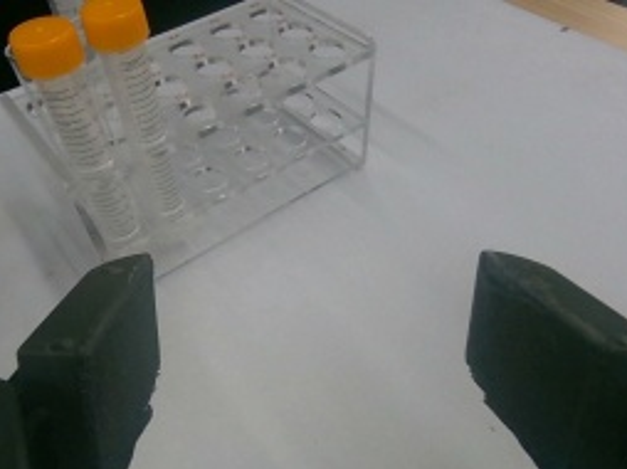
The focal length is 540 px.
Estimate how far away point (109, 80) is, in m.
0.19
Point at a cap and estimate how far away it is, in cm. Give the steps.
Position in the image: (43, 40)
Opposite edges: (16, 58), (76, 36)
Size in pixels = √((76 - 16)² + (58 - 36)²) = 64 px
Physical size ≈ 2.0 cm
Depth = focal length × physical size / size in pixels = 540 × 2.0 / 64 = 16.9 cm
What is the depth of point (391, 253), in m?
0.26
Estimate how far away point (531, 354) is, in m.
0.08
